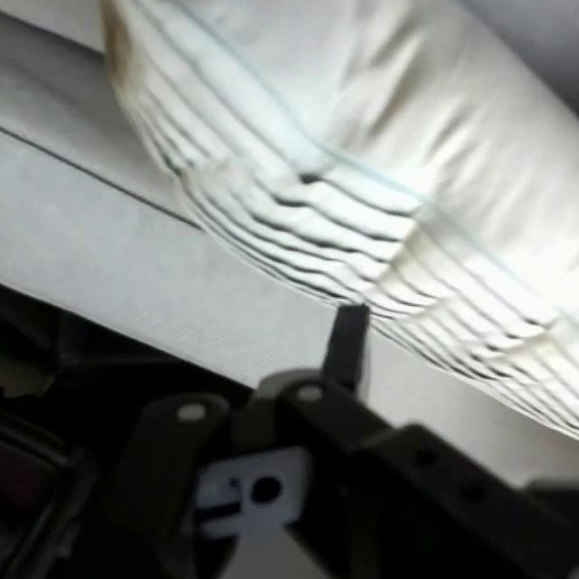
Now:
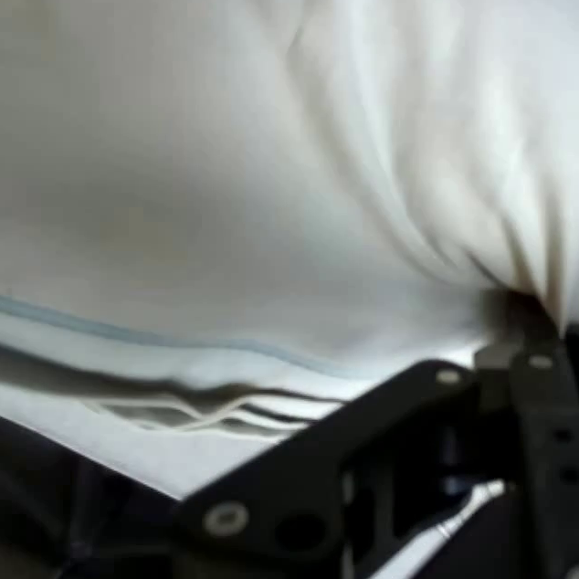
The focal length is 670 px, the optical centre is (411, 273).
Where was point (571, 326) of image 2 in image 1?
moved
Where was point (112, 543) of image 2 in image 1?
[91, 353]
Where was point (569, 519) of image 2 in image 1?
on the gripper
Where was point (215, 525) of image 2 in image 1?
on the gripper
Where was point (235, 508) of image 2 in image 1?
on the gripper
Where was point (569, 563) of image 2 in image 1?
on the gripper
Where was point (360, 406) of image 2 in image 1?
on the gripper
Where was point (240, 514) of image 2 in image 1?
on the gripper
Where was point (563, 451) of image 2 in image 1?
on the gripper
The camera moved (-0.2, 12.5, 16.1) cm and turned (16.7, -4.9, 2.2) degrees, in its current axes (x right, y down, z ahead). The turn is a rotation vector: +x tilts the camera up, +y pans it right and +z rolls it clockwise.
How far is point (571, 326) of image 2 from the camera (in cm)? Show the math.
In image 1: it moved, so can't triangulate
Estimated depth: about 15.9 cm
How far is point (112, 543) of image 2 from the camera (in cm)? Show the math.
In image 1: (91, 353)
Lens distortion: small
With the camera's turn undone = (91, 353) rotated by (-16.7, 4.9, -2.2) degrees = (143, 569)
Disparity in x = 143 - 112 = 31 px
Pixels from centre = 143 - 411 = -268 px
Depth = (focal length * move right - pixels from centre * move ahead) / disparity = (670 * (-0.2) - (-268) * 16.1) / 31 = (-134 - (-4314.8)) / 31 = 4180.8 / 31 = 134.9 cm
